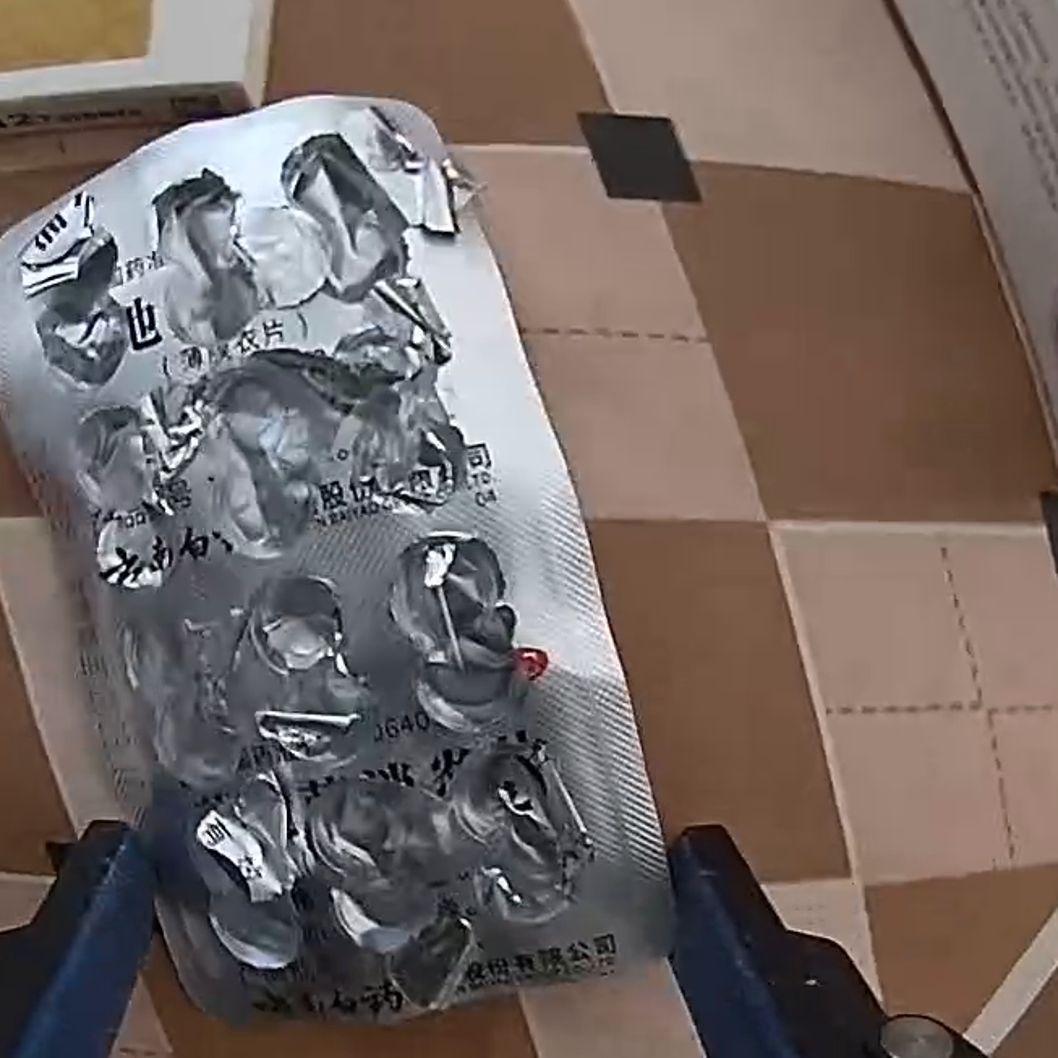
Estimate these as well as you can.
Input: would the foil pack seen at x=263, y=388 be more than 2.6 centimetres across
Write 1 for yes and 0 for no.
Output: 1
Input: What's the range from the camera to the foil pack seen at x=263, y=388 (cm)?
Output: The camera is 10.4 centimetres from the foil pack seen at x=263, y=388.
